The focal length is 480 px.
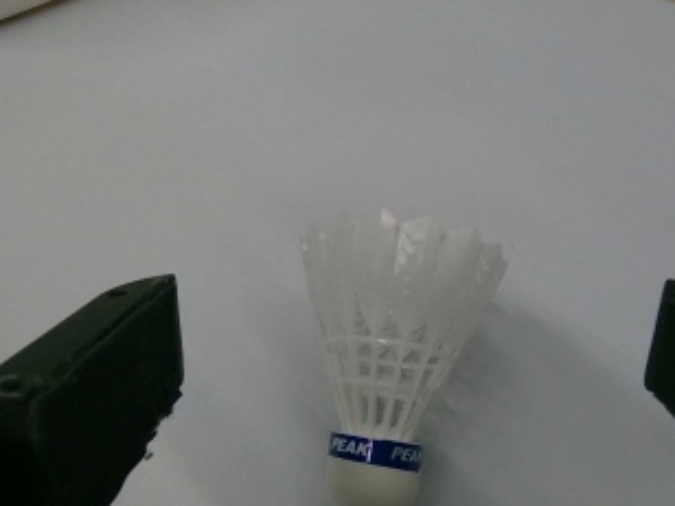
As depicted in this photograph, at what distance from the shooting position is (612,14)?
27.6 cm

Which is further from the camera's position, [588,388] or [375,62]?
[375,62]

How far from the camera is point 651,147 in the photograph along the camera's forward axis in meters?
0.207

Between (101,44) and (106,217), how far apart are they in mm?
139

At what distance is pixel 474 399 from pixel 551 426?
0.079 ft

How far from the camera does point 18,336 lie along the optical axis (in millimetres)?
177

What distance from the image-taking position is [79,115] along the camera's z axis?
0.247 meters

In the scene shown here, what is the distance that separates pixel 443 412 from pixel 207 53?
0.759ft

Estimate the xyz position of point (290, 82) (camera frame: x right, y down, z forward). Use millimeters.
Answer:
(-24, -90, 253)

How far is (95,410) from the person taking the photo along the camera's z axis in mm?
67

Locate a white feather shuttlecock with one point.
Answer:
(395, 353)

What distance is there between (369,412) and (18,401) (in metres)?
0.087

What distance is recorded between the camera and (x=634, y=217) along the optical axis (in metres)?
0.186

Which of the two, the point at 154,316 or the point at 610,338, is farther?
the point at 610,338

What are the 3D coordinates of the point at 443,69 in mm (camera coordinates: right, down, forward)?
(57, -99, 252)

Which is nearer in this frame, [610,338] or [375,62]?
[610,338]

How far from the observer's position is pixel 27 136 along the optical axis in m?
0.239

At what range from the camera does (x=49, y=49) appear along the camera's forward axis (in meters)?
0.284
